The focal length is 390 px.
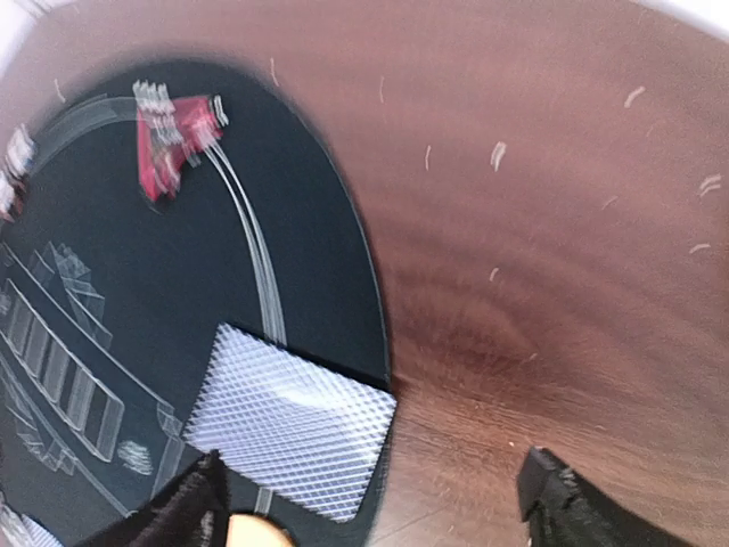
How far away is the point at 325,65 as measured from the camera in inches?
7.89

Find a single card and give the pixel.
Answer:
(291, 419)

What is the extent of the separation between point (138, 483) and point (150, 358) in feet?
0.26

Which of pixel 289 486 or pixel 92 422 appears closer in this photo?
pixel 289 486

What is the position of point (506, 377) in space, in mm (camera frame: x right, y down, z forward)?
(56, 44, 147)

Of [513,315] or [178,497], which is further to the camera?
[513,315]

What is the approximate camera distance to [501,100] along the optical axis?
0.17 metres

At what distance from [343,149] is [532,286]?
0.11m

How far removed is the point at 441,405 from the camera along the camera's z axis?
151 millimetres

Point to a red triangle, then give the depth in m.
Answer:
(171, 131), 0.202 m

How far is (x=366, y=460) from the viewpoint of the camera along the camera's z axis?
0.15 metres

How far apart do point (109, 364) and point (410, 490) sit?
0.603 feet

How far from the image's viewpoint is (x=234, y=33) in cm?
22.8

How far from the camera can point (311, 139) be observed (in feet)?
0.62

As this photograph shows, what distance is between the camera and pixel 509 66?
0.573 ft

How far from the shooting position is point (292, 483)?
0.15 meters

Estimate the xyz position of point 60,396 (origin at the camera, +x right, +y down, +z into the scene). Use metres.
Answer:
(-0.215, 0.087, 0.200)

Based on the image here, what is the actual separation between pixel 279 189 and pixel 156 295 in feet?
0.30

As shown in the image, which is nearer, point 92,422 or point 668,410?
point 668,410
